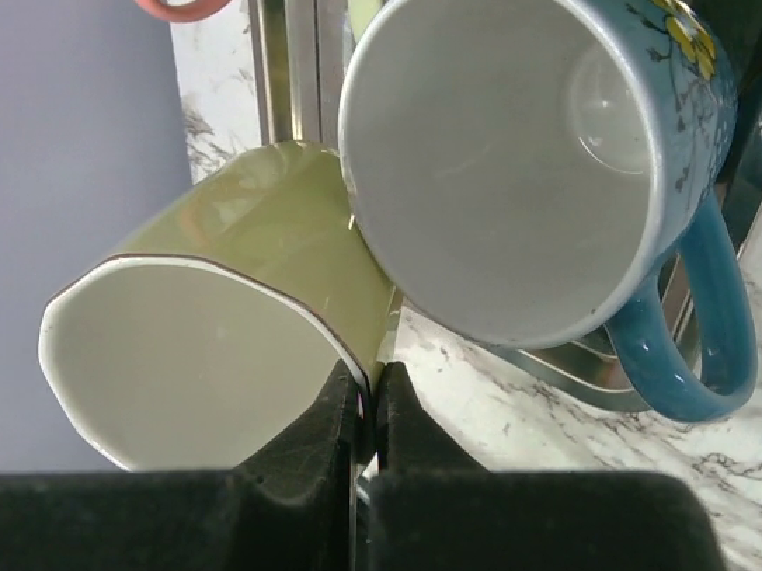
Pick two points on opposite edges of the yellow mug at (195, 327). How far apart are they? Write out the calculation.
True size ~ 8.7 cm
Edges: (53, 390), (369, 252)
Apparent size = sqrt((369 - 53)**2 + (390 - 252)**2) = 345 px
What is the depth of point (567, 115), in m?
0.196
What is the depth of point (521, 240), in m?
0.160
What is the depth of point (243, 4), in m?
0.311
